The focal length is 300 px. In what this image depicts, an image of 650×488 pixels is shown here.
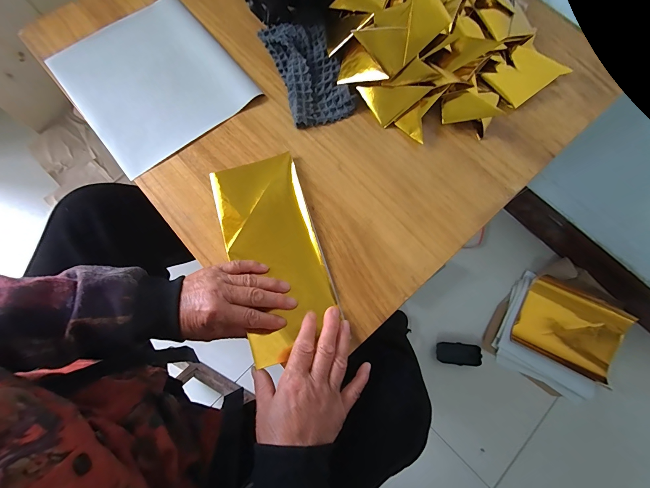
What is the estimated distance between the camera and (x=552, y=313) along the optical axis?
2.495ft

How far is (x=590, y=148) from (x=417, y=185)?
52.2 cm

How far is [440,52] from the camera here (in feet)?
1.371

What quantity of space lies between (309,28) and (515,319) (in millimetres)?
801

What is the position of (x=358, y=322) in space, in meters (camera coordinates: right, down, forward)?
(0.039, 0.091, 0.347)

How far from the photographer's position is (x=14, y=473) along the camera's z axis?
0.546 ft

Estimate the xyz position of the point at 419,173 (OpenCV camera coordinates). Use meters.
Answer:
(0.127, -0.094, 0.403)

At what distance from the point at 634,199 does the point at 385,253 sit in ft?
2.103

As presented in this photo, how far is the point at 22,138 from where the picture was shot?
91.8 centimetres

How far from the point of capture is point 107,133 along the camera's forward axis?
402mm

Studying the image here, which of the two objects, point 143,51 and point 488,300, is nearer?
point 143,51

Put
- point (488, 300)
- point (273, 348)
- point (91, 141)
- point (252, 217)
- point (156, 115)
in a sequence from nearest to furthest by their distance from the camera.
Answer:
1. point (273, 348)
2. point (252, 217)
3. point (156, 115)
4. point (488, 300)
5. point (91, 141)

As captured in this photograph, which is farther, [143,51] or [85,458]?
[143,51]

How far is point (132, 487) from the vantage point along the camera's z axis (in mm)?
211

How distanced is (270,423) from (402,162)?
34.3 cm

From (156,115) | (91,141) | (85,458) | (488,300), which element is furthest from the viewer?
(91,141)

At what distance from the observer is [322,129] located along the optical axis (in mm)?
416

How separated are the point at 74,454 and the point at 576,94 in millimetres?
680

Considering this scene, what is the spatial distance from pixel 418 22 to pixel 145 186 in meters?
0.396

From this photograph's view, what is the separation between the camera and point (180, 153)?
0.403m

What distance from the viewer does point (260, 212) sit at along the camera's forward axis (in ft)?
1.234

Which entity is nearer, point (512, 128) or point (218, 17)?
point (512, 128)

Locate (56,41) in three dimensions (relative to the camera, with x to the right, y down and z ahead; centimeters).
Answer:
(-40.7, -30.8, 45.8)
